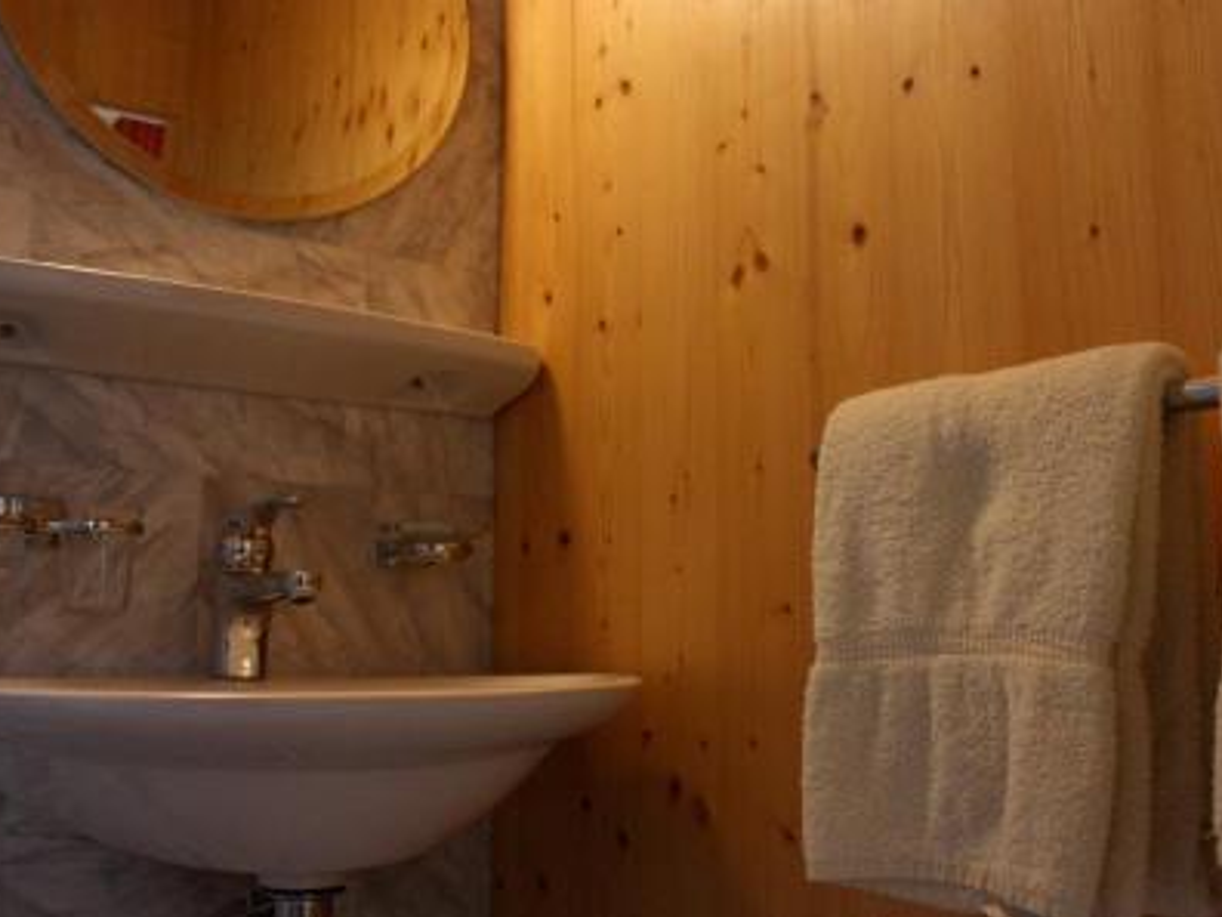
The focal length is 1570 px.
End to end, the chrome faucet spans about 0.17 metres.
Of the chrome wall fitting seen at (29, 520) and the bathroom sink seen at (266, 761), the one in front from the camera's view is the bathroom sink.
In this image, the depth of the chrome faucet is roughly 1.39 metres.
